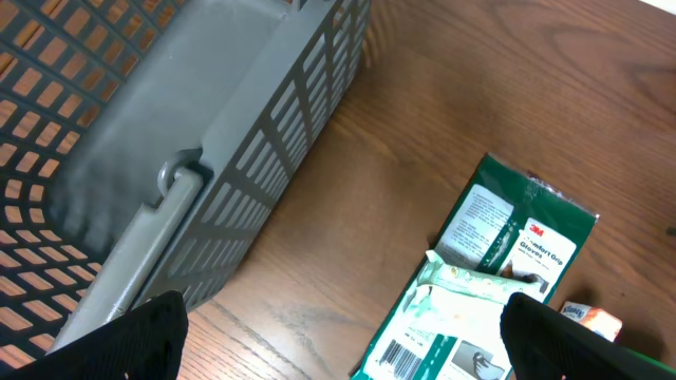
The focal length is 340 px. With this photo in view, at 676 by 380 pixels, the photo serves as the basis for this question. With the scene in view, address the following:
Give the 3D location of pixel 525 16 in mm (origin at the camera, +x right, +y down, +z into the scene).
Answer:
(244, -230, 449)

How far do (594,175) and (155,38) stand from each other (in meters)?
0.548

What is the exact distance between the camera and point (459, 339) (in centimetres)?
35.8

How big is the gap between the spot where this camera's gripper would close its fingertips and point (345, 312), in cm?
30.2

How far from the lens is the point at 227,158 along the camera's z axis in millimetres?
140

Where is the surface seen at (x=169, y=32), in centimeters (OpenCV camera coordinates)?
(-21.2, -19.6, 41.9)

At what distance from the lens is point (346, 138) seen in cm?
42.0

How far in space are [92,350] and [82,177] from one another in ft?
1.381

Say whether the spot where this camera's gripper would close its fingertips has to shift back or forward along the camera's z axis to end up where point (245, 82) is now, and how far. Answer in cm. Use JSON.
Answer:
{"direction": "forward", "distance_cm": 4.7}

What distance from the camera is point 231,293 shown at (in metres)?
0.387

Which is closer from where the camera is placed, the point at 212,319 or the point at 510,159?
the point at 212,319

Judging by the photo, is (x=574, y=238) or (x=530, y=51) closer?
(x=574, y=238)

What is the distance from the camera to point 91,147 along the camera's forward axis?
400 mm

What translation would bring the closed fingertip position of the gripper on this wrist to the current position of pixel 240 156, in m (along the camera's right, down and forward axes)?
(-0.043, -0.048, 0.053)

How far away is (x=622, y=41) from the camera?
0.438 metres

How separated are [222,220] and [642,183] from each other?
0.469 metres

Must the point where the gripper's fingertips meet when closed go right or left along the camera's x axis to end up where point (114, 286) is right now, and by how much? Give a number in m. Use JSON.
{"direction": "left", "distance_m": 0.085}

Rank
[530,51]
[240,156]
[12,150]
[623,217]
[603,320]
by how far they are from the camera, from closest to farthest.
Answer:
1. [240,156]
2. [603,320]
3. [12,150]
4. [623,217]
5. [530,51]

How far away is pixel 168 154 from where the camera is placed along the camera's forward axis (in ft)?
1.305

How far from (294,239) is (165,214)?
0.880 feet

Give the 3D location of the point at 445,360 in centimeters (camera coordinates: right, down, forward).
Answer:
(10.8, 17.7, 35.5)

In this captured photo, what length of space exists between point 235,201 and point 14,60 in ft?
0.855

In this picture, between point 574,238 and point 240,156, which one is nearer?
point 240,156

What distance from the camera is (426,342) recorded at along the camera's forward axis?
35.9cm

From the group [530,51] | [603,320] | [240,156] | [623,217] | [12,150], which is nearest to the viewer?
[240,156]

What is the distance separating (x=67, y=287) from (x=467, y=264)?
15.24 inches

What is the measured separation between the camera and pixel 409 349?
1.175 ft
